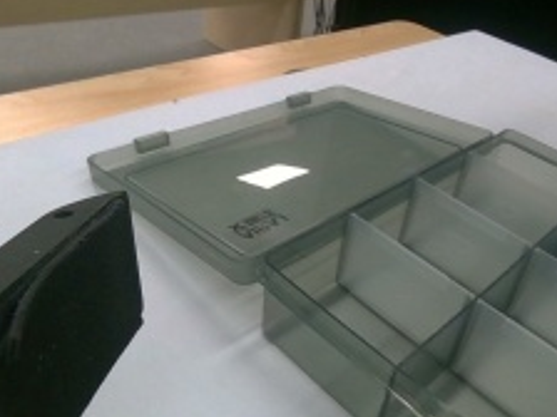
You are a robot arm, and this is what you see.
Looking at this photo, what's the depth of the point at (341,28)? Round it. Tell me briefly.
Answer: 1.6 meters or so.
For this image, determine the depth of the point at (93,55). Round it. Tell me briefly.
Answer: The point at (93,55) sits about 2.1 meters away.
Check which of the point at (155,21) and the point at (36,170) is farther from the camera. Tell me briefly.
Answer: I think the point at (155,21).
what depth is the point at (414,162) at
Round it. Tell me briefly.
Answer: Around 0.3 meters.
